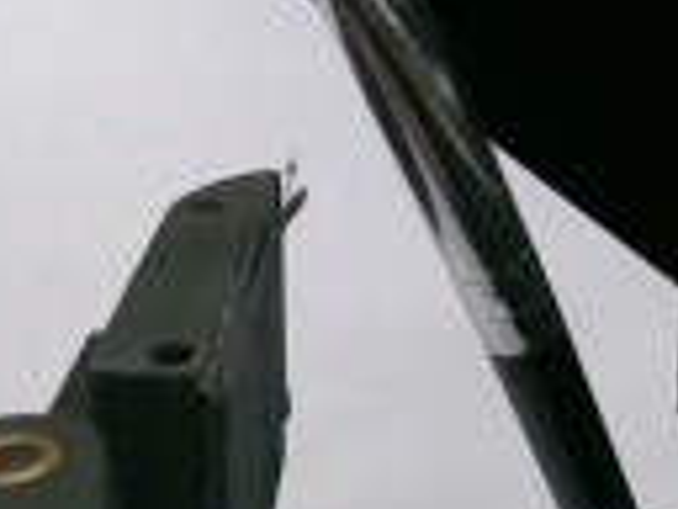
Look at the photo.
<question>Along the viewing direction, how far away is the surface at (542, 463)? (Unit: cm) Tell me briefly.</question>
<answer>In this image, the depth of the surface at (542, 463) is roughly 10.8cm.</answer>
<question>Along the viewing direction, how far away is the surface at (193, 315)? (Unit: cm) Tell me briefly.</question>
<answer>In this image, the depth of the surface at (193, 315) is roughly 7.8cm.</answer>
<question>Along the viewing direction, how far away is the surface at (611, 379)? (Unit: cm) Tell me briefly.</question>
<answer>In this image, the depth of the surface at (611, 379) is roughly 39.5cm.</answer>
